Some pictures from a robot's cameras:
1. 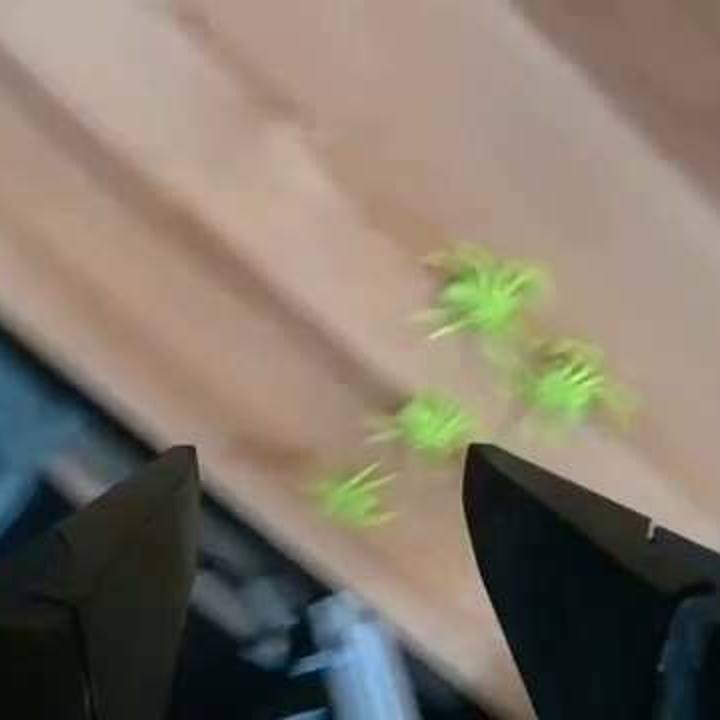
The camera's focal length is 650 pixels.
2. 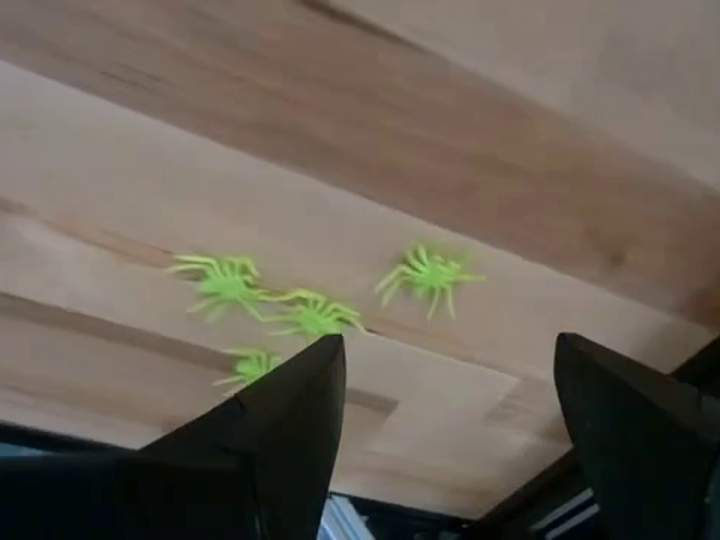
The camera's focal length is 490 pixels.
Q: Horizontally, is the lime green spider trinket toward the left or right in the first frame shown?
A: right
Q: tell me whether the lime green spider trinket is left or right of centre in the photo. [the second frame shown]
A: left
